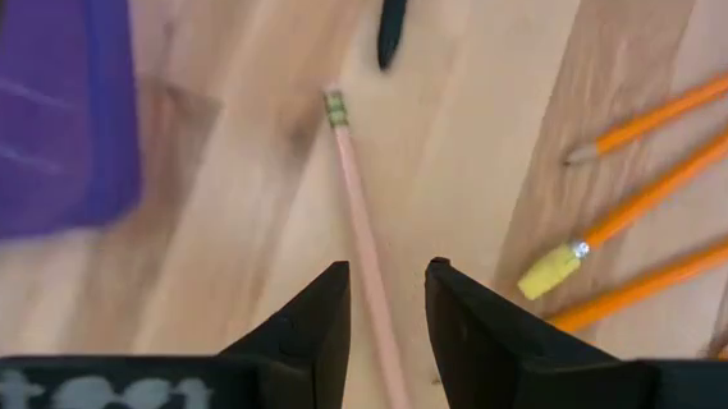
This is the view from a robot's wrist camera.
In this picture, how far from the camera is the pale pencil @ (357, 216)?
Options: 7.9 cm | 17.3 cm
17.3 cm

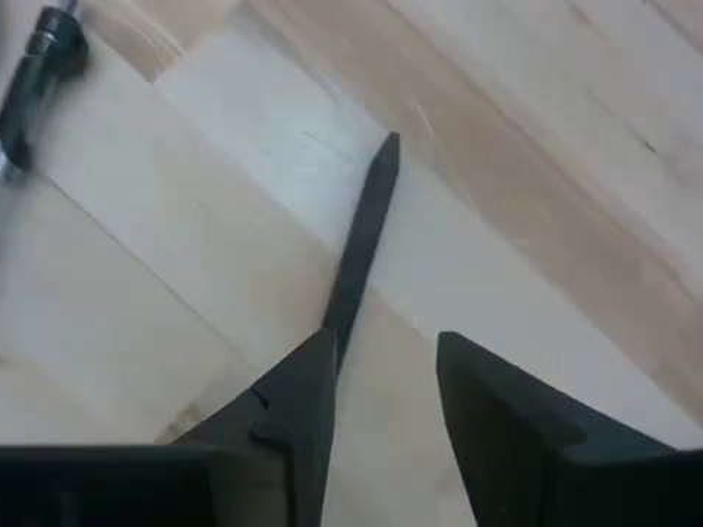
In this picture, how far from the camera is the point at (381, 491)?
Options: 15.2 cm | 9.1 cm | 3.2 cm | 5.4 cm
15.2 cm

